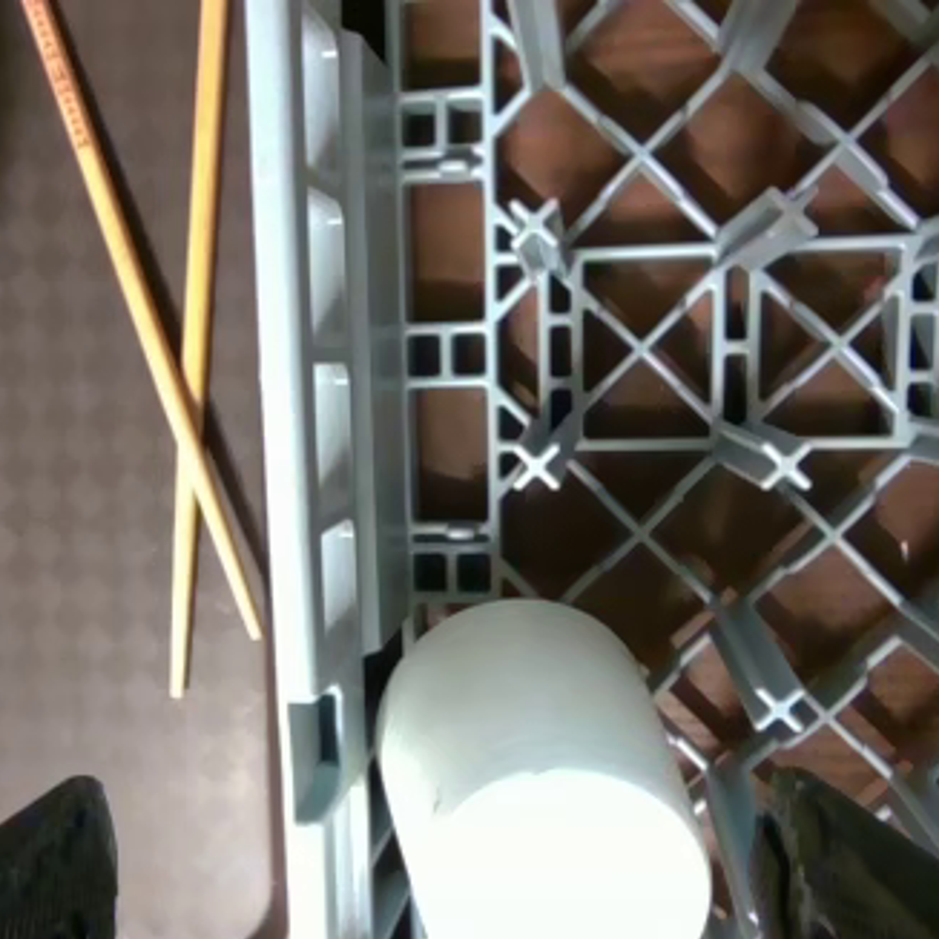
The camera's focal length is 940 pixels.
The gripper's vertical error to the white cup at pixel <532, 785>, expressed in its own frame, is 0.05m down.
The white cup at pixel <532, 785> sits 0.09m from the gripper's fingertips.
